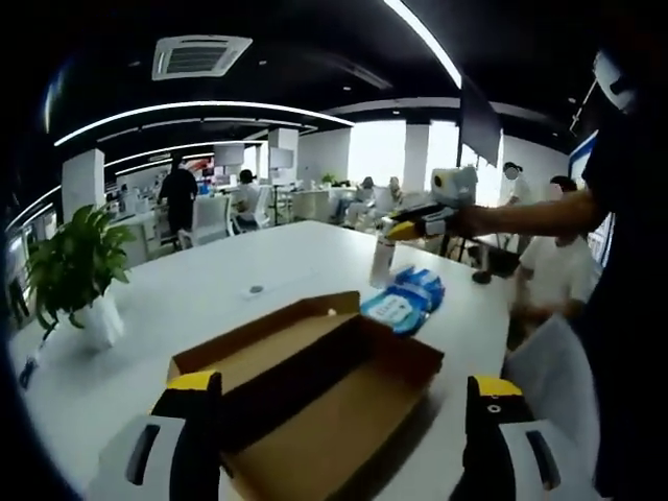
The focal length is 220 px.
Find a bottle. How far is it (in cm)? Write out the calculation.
Position in the image: (383, 255)
Edge pixels: (379, 287), (389, 218)
Apparent size = sqrt((389 - 379)^2 + (287 - 218)^2) = 70 px
Real size ≈ 12.1 cm
Distance = focal length * real size / apparent size = 220 * 12.1 / 70 = 38.0 cm
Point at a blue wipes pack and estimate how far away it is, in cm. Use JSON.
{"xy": [413, 294], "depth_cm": 51.6}
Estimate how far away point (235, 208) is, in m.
2.514
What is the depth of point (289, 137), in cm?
487.0
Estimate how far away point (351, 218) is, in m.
3.750
